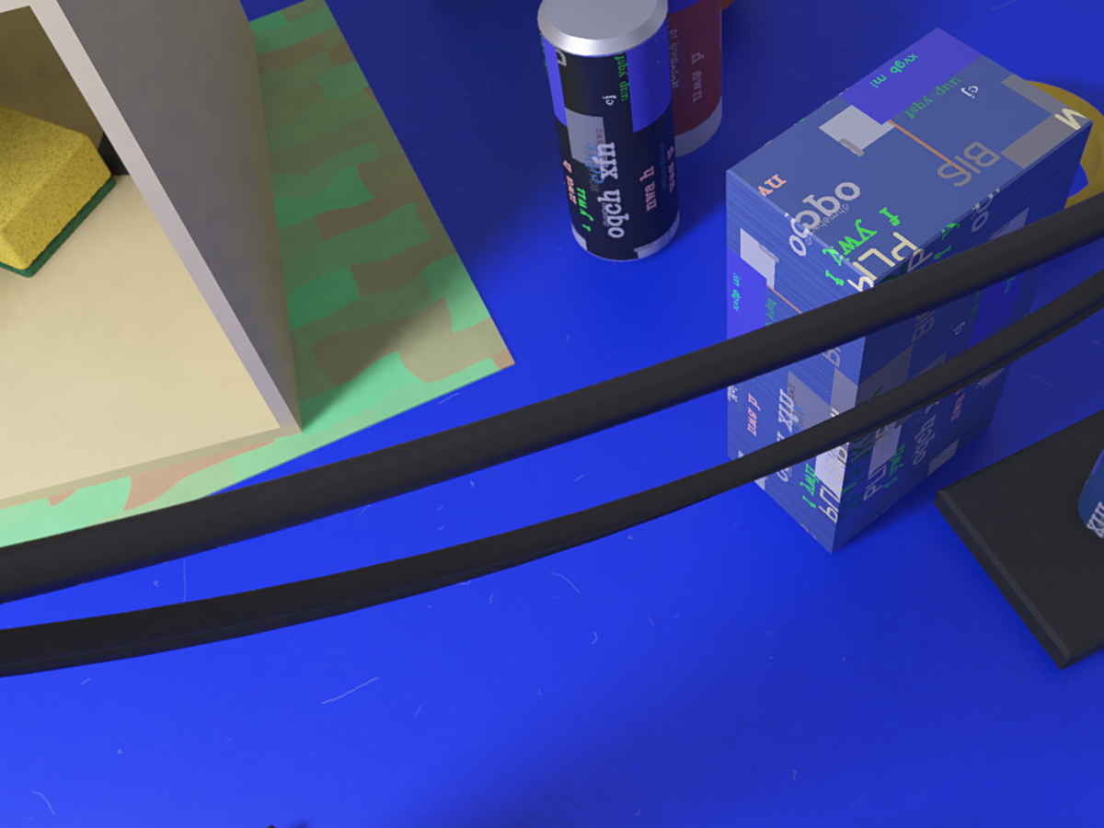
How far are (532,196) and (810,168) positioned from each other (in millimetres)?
265

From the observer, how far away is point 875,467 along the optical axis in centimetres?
44.5

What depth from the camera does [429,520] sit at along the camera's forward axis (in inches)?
20.24

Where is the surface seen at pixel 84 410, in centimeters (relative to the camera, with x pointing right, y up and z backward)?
(-22.0, 0.2, -55.9)

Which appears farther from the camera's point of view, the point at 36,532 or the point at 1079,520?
the point at 36,532

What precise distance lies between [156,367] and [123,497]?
0.067 metres

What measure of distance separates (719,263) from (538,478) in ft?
0.468

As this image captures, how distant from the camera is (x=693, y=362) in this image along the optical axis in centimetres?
24.9

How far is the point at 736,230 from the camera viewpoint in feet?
1.265

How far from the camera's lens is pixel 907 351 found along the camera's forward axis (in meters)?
0.388

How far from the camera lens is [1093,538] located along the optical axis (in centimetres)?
45.5

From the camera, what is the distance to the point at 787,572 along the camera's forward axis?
1.574 ft

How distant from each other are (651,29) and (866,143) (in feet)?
0.453

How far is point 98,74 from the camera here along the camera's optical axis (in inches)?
14.60

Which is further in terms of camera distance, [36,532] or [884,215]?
[36,532]

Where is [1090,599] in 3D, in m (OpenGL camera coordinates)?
(0.201, -0.069, -0.443)

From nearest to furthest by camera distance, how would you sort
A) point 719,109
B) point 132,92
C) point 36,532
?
point 132,92, point 36,532, point 719,109

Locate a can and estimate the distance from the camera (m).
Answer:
[614, 121], 0.498 m
